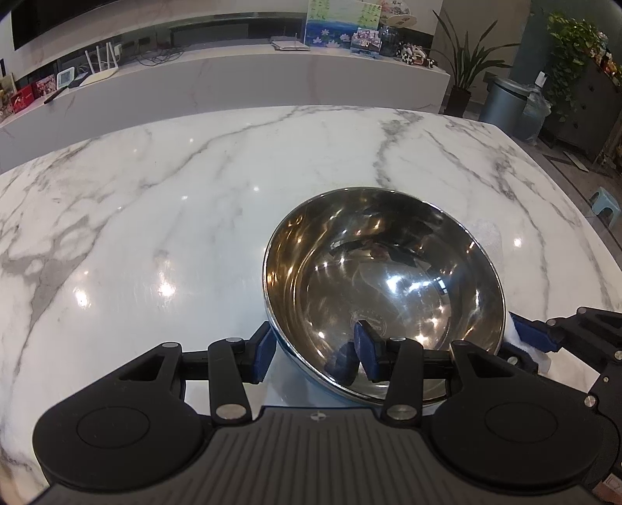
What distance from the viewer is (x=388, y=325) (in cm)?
16.0

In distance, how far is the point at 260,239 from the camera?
235 millimetres

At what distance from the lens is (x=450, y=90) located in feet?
4.704

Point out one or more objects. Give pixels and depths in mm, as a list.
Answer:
- bowl [383, 288]: 168 mm
- marble counter [156, 218]: 238 mm

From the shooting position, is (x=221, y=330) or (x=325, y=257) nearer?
(x=325, y=257)

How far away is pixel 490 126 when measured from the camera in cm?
50.6

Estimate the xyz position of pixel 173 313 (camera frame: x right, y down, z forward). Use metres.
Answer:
(-0.101, 0.039, 0.184)

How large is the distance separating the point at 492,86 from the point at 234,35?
1.496 meters

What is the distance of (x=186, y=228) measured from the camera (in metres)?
0.233

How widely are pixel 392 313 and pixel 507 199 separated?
0.954 feet

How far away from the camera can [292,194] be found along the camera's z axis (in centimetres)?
27.4

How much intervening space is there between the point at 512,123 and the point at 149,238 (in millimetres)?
1918

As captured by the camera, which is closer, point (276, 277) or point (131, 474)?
point (131, 474)

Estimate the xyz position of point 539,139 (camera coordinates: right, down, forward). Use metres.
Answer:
(1.873, -1.004, 1.756)

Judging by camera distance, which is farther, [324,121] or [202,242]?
[324,121]

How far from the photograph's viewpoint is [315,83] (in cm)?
118.8

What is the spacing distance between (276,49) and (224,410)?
4.756 feet

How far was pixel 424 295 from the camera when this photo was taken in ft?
0.549
